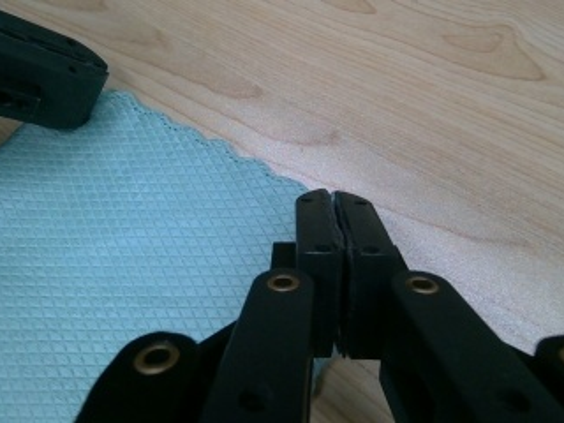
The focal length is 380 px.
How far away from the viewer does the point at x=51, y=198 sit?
5.0 inches
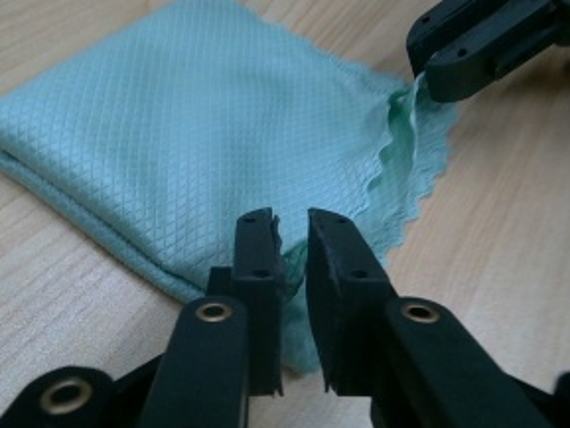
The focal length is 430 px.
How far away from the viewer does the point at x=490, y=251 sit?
6.1 inches
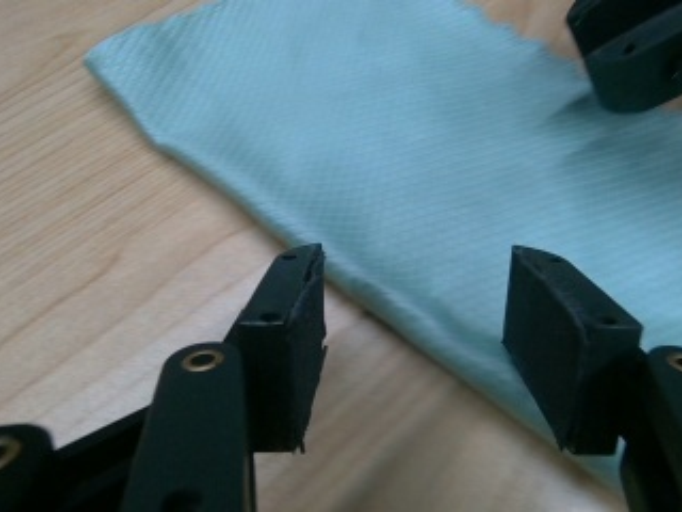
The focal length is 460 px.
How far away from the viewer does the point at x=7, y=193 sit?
5.6 inches
